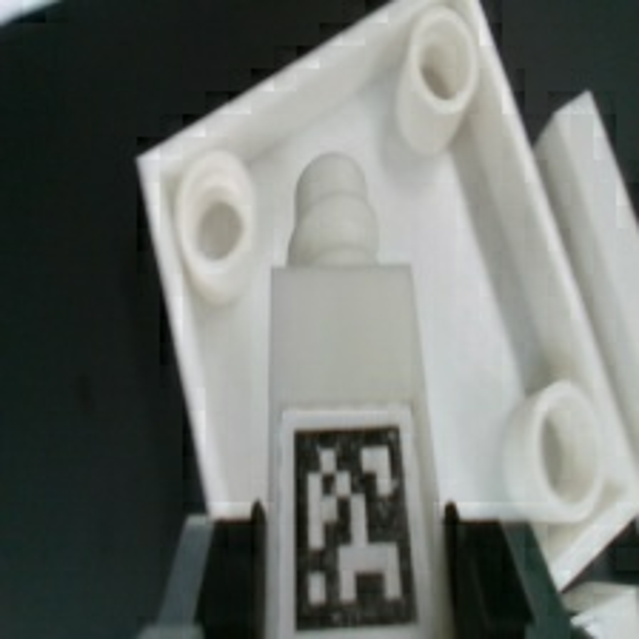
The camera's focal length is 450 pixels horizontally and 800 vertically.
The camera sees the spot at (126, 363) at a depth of 208 millimeters.
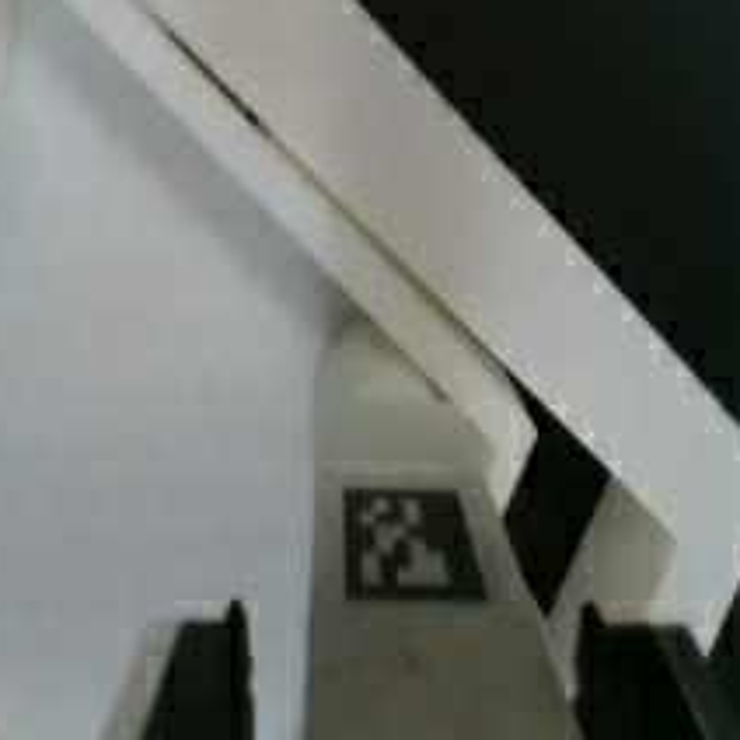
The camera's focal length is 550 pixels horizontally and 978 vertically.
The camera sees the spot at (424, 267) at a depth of 119 millimeters.
